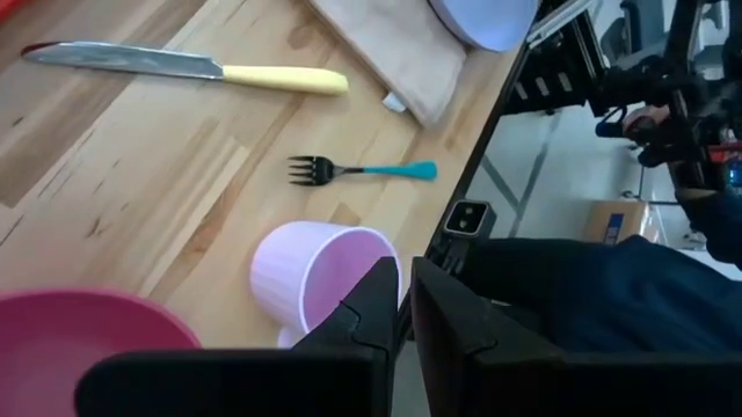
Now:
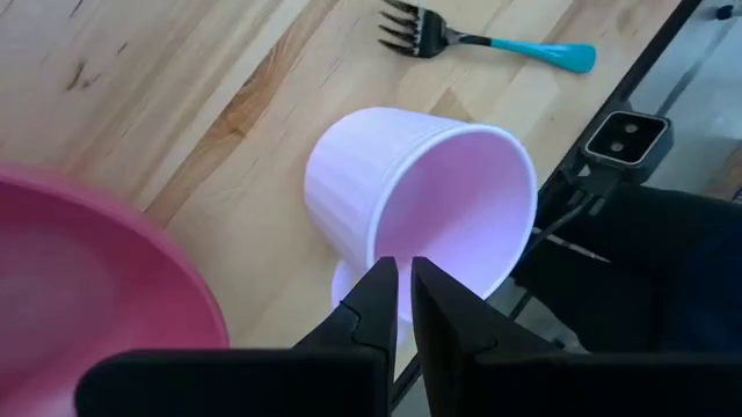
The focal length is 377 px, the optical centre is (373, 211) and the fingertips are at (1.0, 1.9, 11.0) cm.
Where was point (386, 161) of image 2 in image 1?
[304, 256]
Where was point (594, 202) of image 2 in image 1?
[457, 263]
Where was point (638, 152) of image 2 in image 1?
[475, 225]
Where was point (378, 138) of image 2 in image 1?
[297, 240]
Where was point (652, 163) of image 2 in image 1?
[484, 232]
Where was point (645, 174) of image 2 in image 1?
[483, 240]
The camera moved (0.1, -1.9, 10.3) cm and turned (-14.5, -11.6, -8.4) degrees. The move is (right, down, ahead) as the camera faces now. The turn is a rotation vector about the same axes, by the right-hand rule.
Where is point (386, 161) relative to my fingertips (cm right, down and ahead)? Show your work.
In image 1: (304, 256)
Lens distortion: small
Corrected for the turn = (304, 256) rotated by (14.5, 11.6, 8.4) degrees = (382, 155)
Shift in y = 155 - 161 = -6 px, too small to triangulate
Depth ≈ 13.9 cm
Right of the camera = (x - centre x) * depth / focal length = (386 - 373) * 13.9 / 377 = 0.5 cm
Down from the camera = (y - centre y) * depth / focal length = (161 - 211) * 13.9 / 377 = -1.8 cm
Offset = (right, down, depth) - fingertips = (0.5, -1.8, 13.9) - (1.0, 1.9, 11.0) = (-0.5, -3.7, 2.9) cm
Would the fingertips close on that exact spot? no
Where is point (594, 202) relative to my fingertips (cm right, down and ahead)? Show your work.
In image 1: (457, 263)
Lens distortion: small
Corrected for the turn = (457, 263) rotated by (14.5, 11.6, 8.4) degrees = (539, 186)
Shift in x = 539 - 594 = -55 px
Pixels from centre = 539 - 373 = 166 px
Depth = (focal length * move right - pixels from centre * move ahead) / shift = (377 * 0.1 - 166 * 10.3) / (-55) = (37.7 - 1709.8) / (-55) = -1672.1 / (-55) = 30.4 cm
Right of the camera ≈ 18.0 cm
Down from the camera ≈ -0.8 cm
Offset = (right, down, depth) - fingertips = (18.0, -0.8, 30.4) - (1.0, 1.9, 11.0) = (17.0, -2.7, 19.4) cm
Would the fingertips close on that exact spot? no
